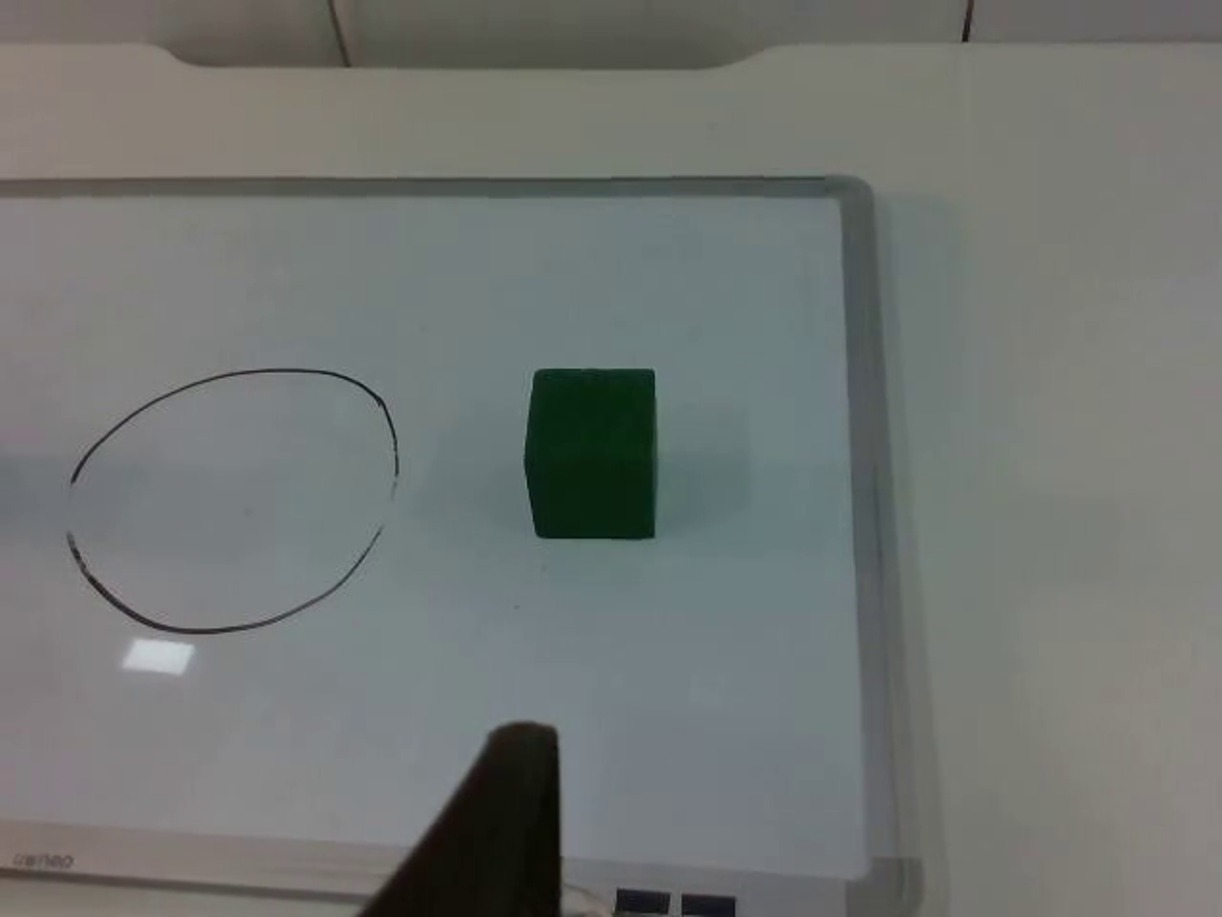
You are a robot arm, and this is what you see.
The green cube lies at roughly 428 mm from the camera.
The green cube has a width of 48 mm.
